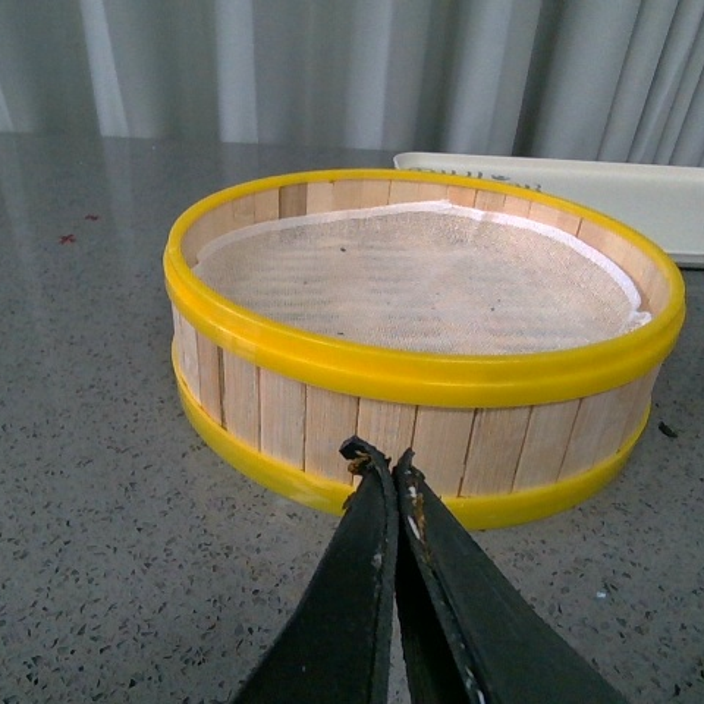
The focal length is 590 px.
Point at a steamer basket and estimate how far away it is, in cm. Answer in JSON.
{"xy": [515, 436], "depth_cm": 18.2}
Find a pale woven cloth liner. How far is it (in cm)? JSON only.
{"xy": [440, 277], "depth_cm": 31.2}
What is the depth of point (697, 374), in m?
0.298
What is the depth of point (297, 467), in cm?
20.1
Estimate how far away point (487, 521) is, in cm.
19.9
